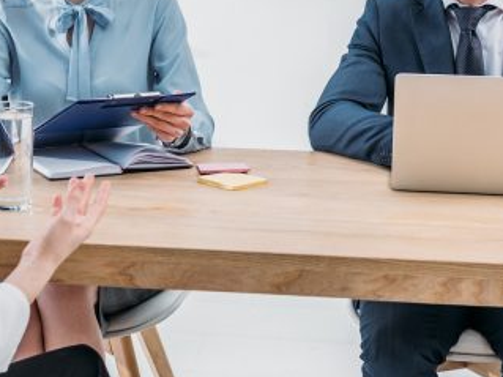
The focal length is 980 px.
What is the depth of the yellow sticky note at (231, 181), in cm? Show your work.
Endpoints: (198, 182), (266, 182)
True size ≈ 10.6 cm
Size in pixels = 266 - 198 = 68 px
Depth = focal length * true size / size in pixels = 980 * 10.6 / 68 = 152.8 cm
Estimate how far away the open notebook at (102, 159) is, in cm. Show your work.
Endpoints: (33, 170), (185, 157)
True size ≈ 25.2 cm
Size in pixels = sqrt((185 - 33)^2 + (170 - 157)^2) = 153 px
Depth = focal length * true size / size in pixels = 980 * 25.2 / 153 = 161.4 cm
